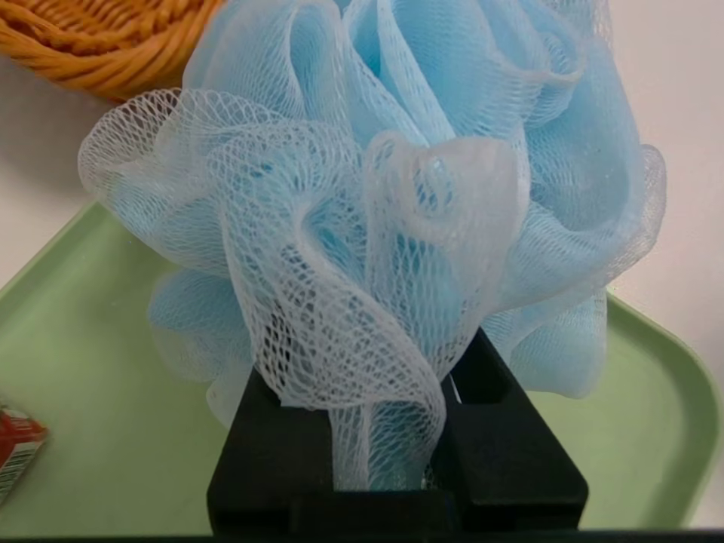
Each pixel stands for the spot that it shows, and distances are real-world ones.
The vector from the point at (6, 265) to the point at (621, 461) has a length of 0.277 metres.
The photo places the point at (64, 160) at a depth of 0.226 metres.
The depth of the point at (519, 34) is 0.102 metres.
